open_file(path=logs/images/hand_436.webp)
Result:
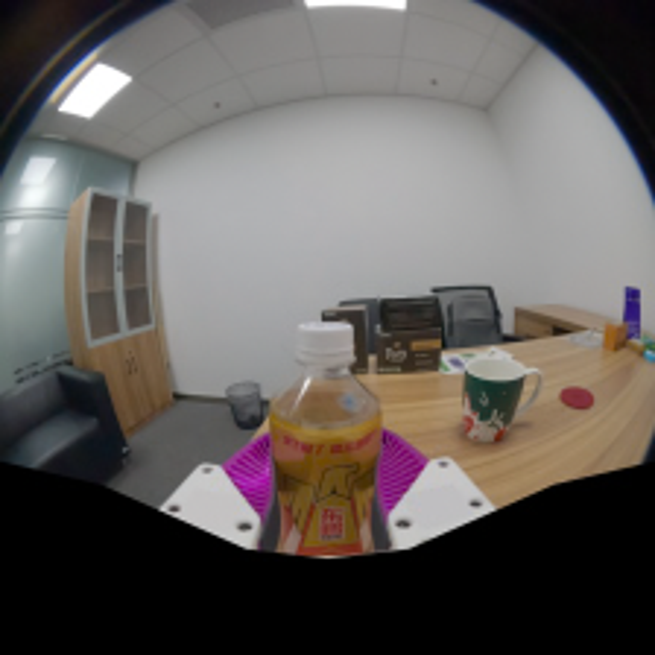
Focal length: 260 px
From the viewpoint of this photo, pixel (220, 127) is 1.52 meters away.
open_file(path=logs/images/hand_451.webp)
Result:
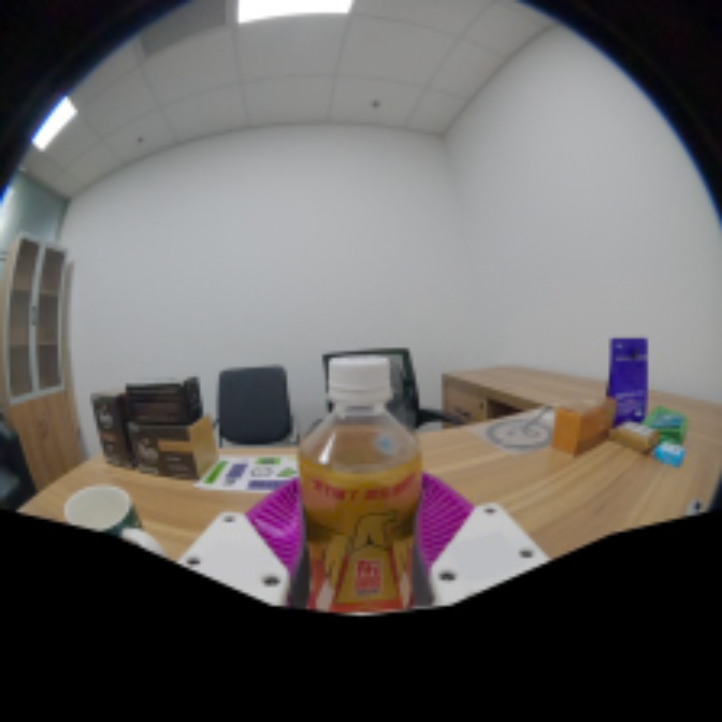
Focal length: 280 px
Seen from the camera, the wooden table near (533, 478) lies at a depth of 0.33 meters.
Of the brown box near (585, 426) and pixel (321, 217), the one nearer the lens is the brown box near (585, 426).
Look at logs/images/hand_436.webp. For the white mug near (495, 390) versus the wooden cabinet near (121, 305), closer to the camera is the white mug.
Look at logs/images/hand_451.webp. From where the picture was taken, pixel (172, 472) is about 0.37 meters away.
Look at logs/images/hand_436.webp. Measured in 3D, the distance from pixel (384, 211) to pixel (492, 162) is 1.11 meters.
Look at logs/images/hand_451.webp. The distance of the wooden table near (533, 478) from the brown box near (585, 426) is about 0.14 meters.
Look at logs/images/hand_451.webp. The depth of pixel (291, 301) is 1.54 meters.
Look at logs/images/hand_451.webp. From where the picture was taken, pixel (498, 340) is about 1.56 meters away.
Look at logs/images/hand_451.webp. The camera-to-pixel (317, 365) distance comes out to 1.60 meters.
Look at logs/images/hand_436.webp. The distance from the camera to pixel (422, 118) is 1.38 meters.
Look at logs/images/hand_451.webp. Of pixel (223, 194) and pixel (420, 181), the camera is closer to pixel (223, 194).
